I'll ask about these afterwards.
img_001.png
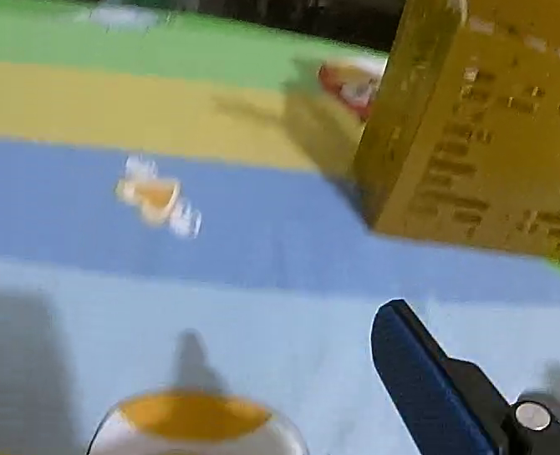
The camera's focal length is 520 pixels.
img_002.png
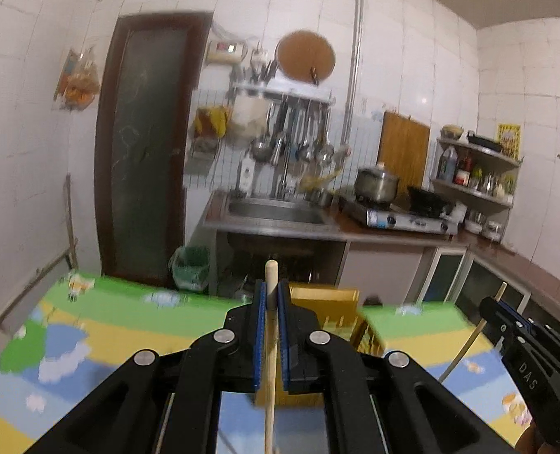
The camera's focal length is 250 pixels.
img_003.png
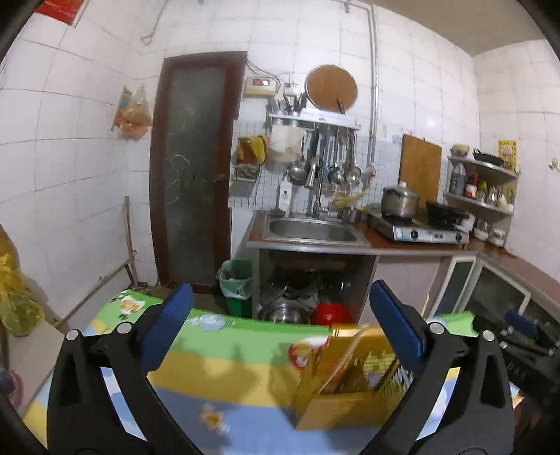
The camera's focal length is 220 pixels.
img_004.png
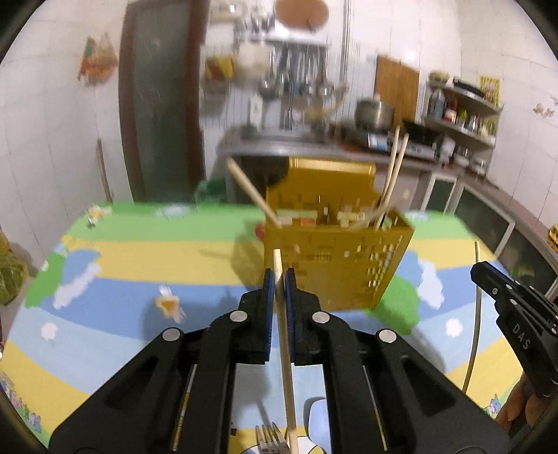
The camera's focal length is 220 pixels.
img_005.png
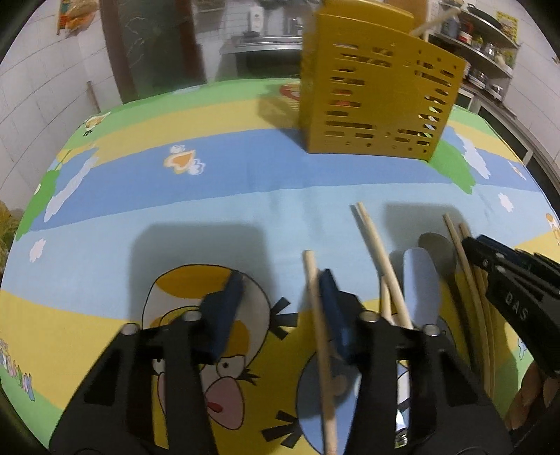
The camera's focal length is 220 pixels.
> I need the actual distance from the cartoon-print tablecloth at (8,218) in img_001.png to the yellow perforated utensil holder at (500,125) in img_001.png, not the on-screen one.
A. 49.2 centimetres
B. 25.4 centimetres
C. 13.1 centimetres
B
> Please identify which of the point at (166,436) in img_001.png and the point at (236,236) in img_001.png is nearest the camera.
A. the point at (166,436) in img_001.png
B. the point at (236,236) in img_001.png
A
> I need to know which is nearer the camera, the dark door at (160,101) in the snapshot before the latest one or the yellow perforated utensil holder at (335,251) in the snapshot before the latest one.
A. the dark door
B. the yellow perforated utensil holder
B
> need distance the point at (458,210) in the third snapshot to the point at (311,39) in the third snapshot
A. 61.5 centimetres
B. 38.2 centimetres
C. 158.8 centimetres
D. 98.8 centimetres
C
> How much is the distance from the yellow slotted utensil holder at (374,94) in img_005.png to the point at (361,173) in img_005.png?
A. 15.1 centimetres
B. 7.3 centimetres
B
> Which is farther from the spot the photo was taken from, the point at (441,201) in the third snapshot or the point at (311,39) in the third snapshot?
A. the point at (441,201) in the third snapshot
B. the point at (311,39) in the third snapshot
A
